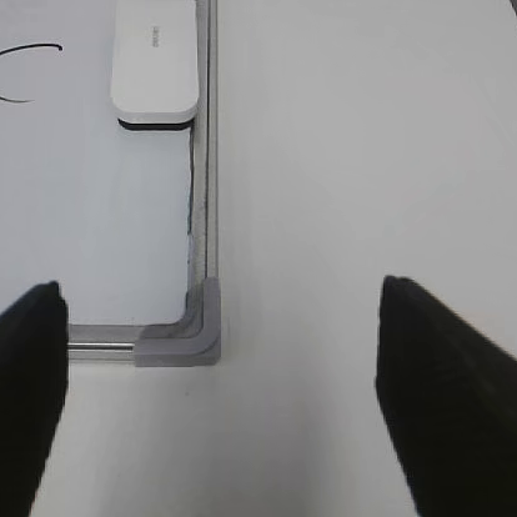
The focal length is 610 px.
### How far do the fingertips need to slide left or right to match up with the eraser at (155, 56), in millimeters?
Looks like 42 millimeters to the left.

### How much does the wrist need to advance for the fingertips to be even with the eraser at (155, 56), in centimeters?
Still 35.7 centimeters.

